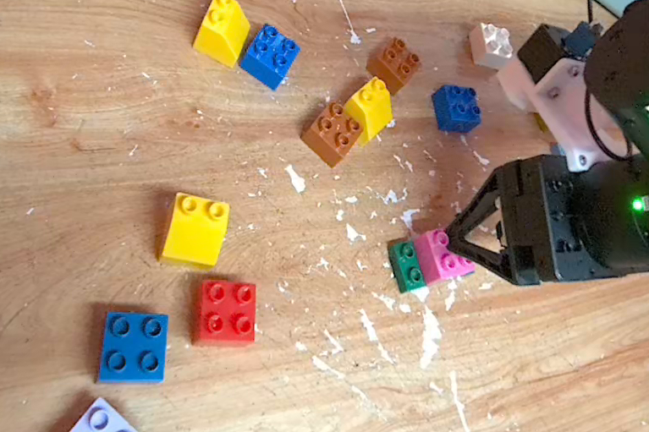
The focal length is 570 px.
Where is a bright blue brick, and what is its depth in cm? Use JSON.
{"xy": [138, 332], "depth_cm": 29.7}
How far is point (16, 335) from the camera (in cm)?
29.0
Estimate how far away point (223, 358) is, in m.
0.329
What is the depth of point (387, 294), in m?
0.392
